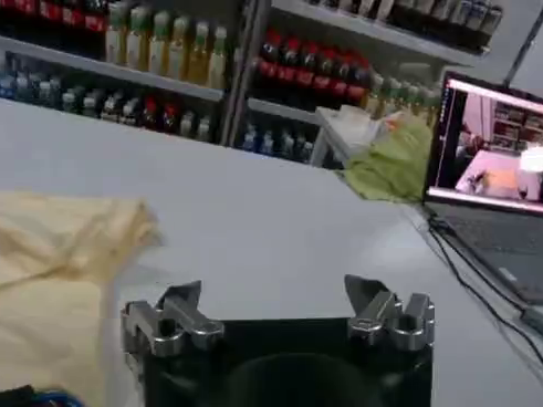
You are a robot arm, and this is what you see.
Work out how far the surface at [292, 141] is from the camera's viewpoint. Approximately 1.50 m.
Please report the distance between the lens and the surface at [267, 271]. It's 0.40 m away.
how far away is the surface at [427, 61] from the surface at [292, 141] My estimate is 0.78 m.
Which of these is closer to the viewer: the surface at [427, 61] or the surface at [148, 29]? I'd say the surface at [148, 29].
Identify whichever of the surface at [43, 111] and the surface at [41, 168] lies farther from the camera. The more distant is the surface at [43, 111].
Tell me how far into the scene the surface at [282, 137] sits, measured from the camera. Looks like 1.53 m.
How far is the surface at [43, 111] from the surface at [267, 271]? It's about 0.50 m.
